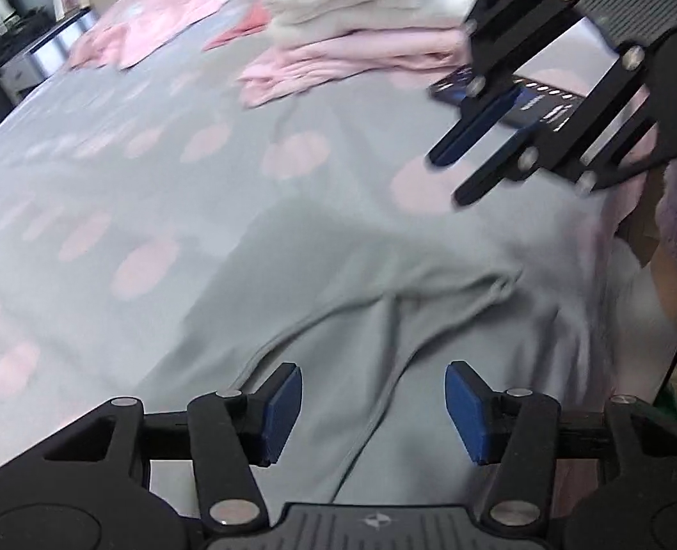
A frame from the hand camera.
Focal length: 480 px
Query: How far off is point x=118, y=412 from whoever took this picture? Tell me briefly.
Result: Depth: 9.1 cm.
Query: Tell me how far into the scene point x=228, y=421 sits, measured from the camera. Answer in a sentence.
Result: I'd estimate 9.3 cm.
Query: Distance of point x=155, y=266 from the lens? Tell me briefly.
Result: 40.4 cm, roughly.
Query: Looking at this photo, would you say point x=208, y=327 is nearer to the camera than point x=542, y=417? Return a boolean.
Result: False
